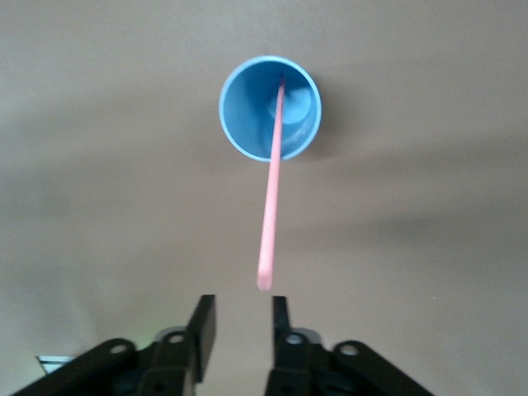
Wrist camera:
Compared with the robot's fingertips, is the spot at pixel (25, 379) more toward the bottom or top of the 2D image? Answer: bottom
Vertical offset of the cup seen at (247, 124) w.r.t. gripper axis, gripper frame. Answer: 11.4 cm up
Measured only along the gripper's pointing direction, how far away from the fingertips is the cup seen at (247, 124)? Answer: approx. 15.0 cm
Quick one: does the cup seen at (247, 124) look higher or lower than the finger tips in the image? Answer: higher
